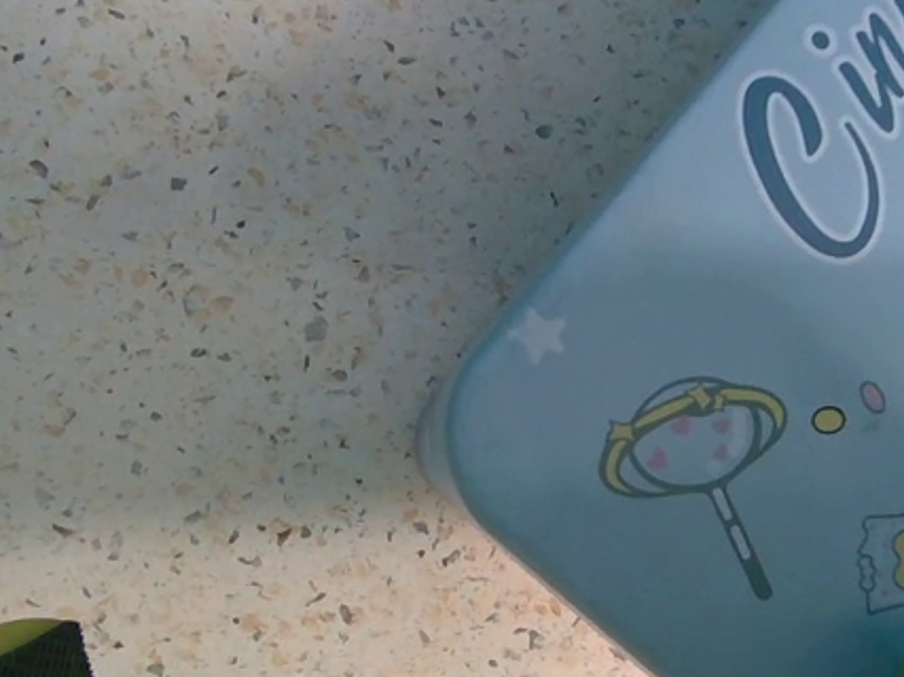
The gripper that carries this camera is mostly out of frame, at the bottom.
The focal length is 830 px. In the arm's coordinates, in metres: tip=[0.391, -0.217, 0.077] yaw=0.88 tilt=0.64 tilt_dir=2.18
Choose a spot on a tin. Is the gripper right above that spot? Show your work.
Tin: pixel (818, 388)
Going straight down, the gripper lands at: (425, 591)
Offset right in the image: about 0.036 m
Offset up in the image: about 0.032 m
Image right, in the arm's axes = (cos(yaw), sin(yaw)) = (cos(0.88), sin(0.88)) = (0.637, 0.771)
Image up, in the arm's axes = (-sin(yaw), cos(yaw)) = (-0.771, 0.637)
Move = offset right * image right + offset up * image up = 0.036 * (0.637, 0.771) + 0.032 * (-0.771, 0.637) = (-0.002, 0.048) m
New position = tip + move = (0.391, -0.217) + (-0.002, 0.048) = (0.389, -0.169) m
Length of the move = sqrt((-0.002)^2 + 0.048^2) = 0.048 m
Lined up (within 0.02 m)? 0.048 >= 0.02, so no
